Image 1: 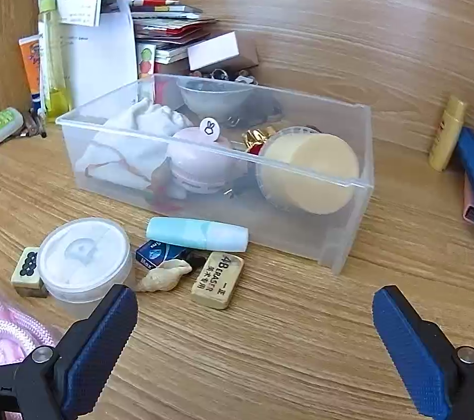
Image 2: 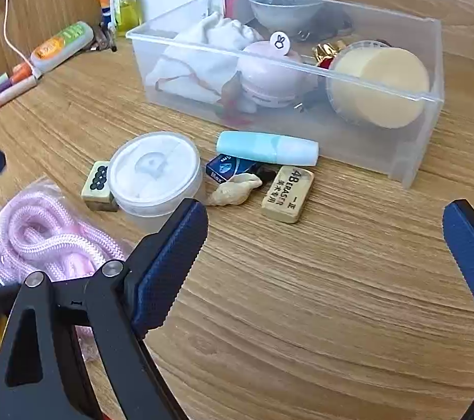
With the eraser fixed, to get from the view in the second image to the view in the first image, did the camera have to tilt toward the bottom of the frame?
no
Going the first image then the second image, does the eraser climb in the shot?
yes
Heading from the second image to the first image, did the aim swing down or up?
up
